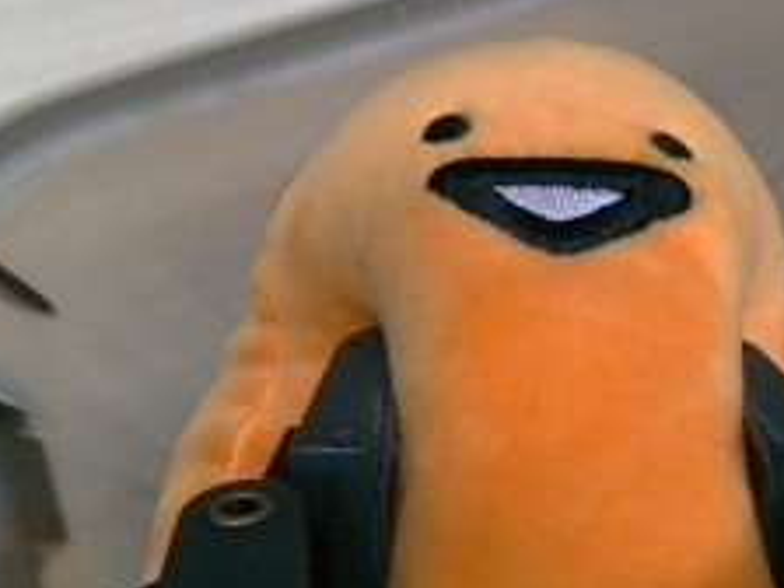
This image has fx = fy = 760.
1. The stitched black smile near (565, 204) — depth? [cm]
9.1
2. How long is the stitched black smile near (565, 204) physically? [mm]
28
